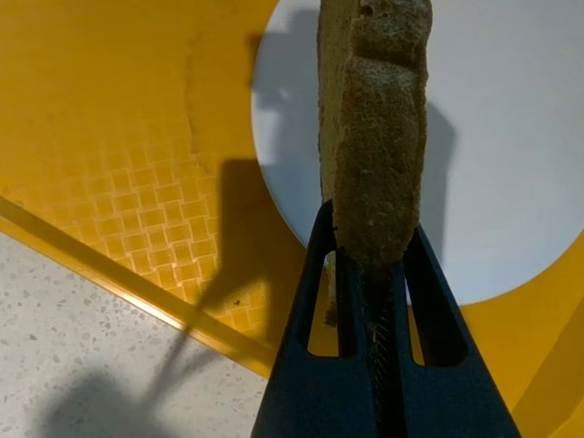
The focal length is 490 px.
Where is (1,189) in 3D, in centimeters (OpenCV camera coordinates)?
(-13.9, -1.4, 24.3)

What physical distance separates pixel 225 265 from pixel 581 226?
0.20m

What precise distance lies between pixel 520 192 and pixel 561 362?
0.11 metres

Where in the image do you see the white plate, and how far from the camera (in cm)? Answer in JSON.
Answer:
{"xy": [528, 152], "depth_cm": 26.6}

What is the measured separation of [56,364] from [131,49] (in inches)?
6.41

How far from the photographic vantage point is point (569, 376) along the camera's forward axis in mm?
277

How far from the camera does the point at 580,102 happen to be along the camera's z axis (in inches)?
10.44

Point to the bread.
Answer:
(371, 114)

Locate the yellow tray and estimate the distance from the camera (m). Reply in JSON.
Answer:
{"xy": [58, 152], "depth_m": 0.246}

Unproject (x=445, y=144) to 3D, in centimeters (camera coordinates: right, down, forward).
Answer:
(8.2, -4.0, 26.1)

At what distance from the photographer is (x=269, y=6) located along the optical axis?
254mm

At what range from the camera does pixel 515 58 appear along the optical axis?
0.854 ft

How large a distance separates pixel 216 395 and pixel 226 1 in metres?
0.21

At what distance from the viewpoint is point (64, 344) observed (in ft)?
0.83

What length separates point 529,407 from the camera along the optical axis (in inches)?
11.25

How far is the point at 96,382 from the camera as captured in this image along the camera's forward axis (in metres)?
0.26

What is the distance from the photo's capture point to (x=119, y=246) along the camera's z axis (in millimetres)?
252
